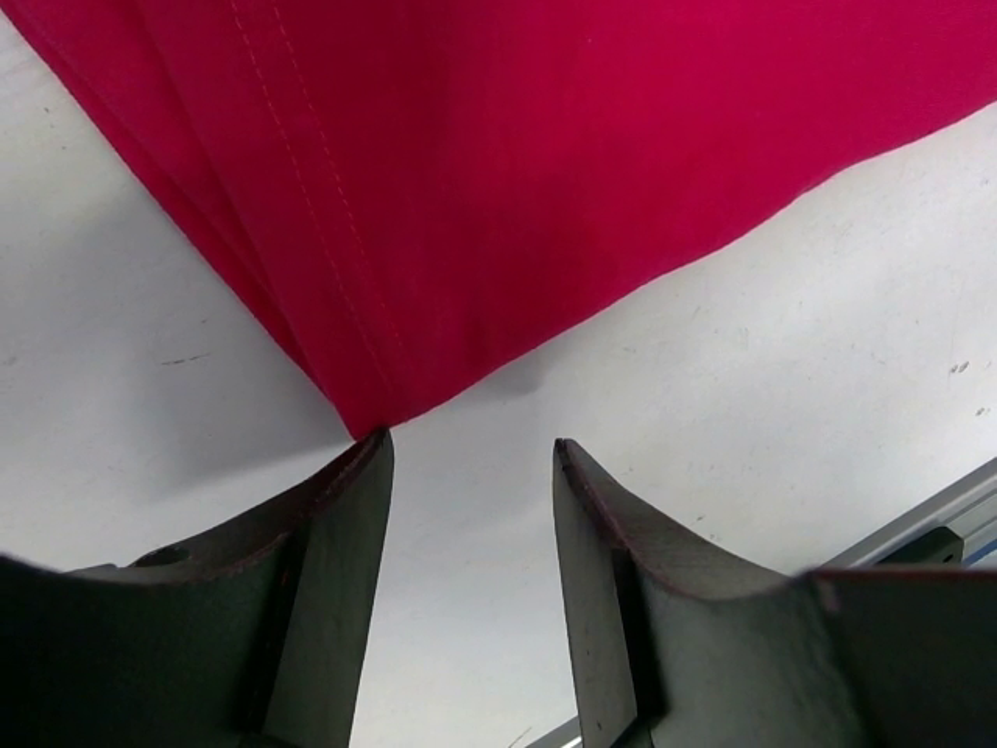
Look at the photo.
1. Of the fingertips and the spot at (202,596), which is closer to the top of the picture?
the fingertips
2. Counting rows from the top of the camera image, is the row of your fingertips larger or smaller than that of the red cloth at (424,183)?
larger
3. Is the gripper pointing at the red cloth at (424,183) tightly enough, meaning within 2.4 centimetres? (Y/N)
N
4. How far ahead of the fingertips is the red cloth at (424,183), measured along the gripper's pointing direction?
28 millimetres
